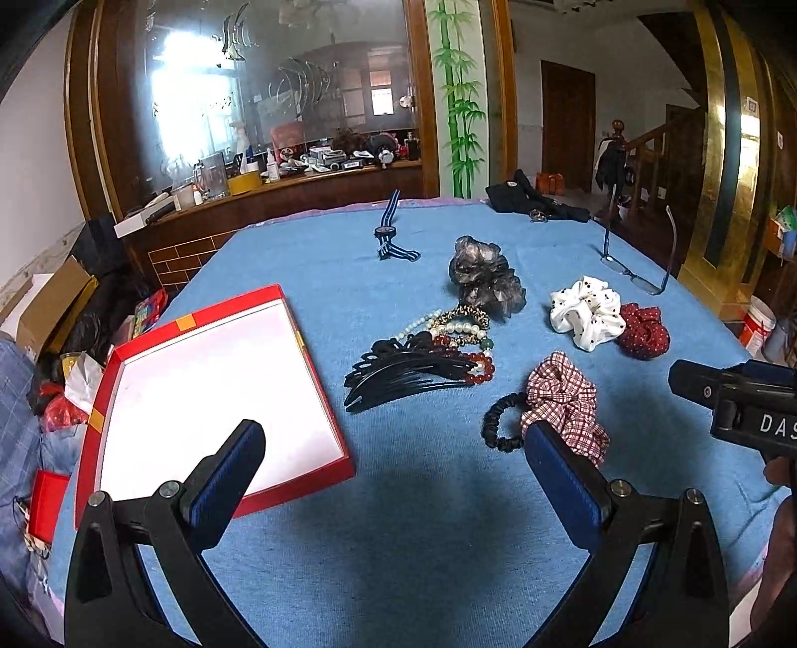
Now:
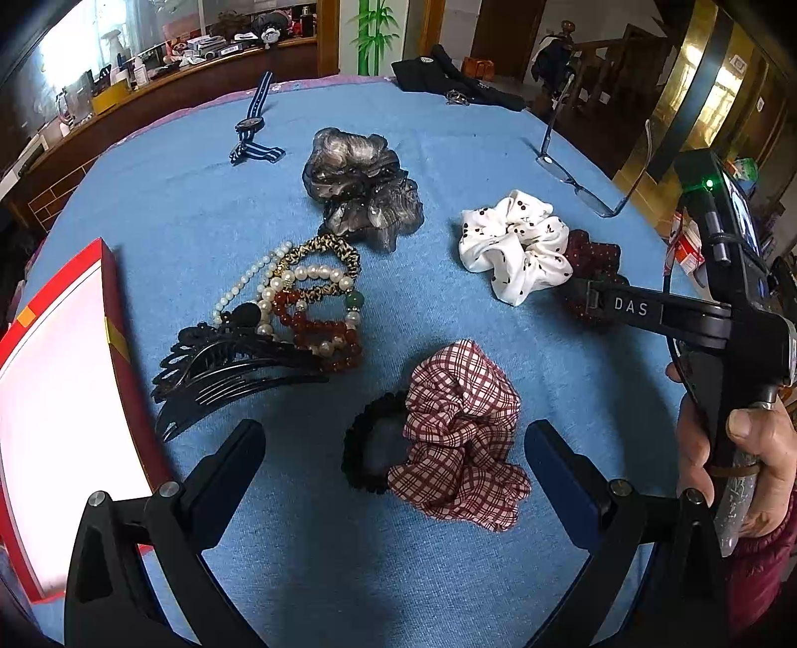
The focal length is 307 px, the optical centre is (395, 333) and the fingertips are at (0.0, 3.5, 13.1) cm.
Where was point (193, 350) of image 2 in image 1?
[379, 359]
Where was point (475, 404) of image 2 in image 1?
[570, 386]
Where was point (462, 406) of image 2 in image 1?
[562, 386]
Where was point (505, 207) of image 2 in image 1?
[577, 287]
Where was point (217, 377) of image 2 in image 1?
[399, 377]
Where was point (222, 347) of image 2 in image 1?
[404, 359]
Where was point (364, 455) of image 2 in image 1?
[497, 428]
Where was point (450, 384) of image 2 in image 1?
[554, 372]
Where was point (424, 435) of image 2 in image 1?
[540, 399]
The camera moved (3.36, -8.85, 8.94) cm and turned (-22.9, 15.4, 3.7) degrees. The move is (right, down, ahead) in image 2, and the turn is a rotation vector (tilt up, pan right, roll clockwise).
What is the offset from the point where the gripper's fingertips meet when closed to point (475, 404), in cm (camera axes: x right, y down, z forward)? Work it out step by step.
In image 1: (570, 386)
Lens distortion: large, but it has little effect on this depth
With the camera's turn undone = (570, 386) rotated by (22.9, -15.4, -3.7) degrees = (473, 254)
Shift in y = 254 − 404 = -150 px
Pixels from centre = 254 − 333 = -79 px
Depth = (focal length × move down − pixels from centre × move ahead) / shift = (307 × (-8.85) − (-79) × 8.94) / (-150) = (-2716.95 − (-706.26)) / (-150) = -2010.69 / (-150) = 13.4 cm
Right of the camera = (x − centre x) × depth / focal length = (475 − 395) × 13.4 / 307 = 3.5 cm
Down from the camera = (y − centre y) × depth / focal length = (404 − 333) × 13.4 / 307 = 3.1 cm
From the fingertips = (right, down, depth) − fingertips = (3.5, 3.1, 13.4) − (0.0, 3.5, 13.1) = (3.5, -0.4, 0.3) cm
Would the fingertips close on that exact spot? maybe
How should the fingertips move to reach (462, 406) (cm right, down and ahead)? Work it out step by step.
In image 1: (562, 386)
Lens distortion: large, but it has little effect on this depth
With the camera's turn undone = (562, 386) rotated by (22.9, -15.4, -3.7) degrees = (467, 254)
Shift in y = 254 − 406 = -152 px
Pixels from centre = 254 − 333 = -79 px
Depth = (focal length × move down − pixels from centre × move ahead) / shift = (307 × (-8.85) − (-79) × 8.94) / (-152) = (-2716.95 − (-706.26)) / (-152) = -2010.69 / (-152) = 13.2 cm
Right of the camera ≈ 2.9 cm
Down from the camera ≈ 3.3 cm
From the fingertips = (right, down, depth) − fingertips = (2.9, 3.3, 13.2) − (0.0, 3.5, 13.1) = (2.9, -0.2, 0.1) cm
Would the fingertips close on that exact spot? maybe
